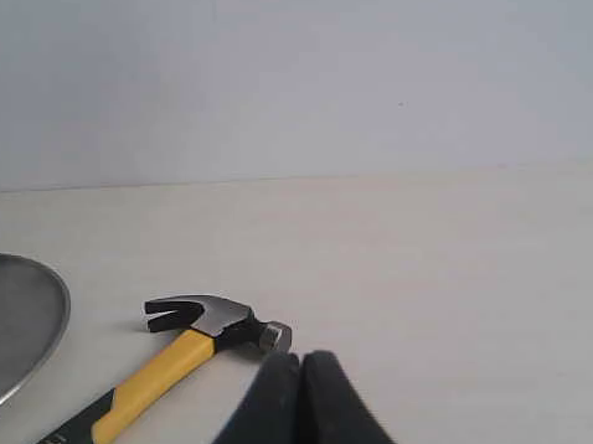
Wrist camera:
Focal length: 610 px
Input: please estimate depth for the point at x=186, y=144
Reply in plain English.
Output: It's 27.1 in away.
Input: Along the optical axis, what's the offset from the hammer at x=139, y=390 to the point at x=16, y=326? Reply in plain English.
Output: My estimate is 3.5 in.
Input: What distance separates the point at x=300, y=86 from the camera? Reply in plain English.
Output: It's 25.7 in away.
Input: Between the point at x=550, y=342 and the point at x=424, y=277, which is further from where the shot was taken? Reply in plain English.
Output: It's the point at x=424, y=277.
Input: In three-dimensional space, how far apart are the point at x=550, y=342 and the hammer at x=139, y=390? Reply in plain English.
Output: Around 10.9 in, point to point.
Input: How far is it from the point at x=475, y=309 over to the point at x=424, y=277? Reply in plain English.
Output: Around 2.2 in.
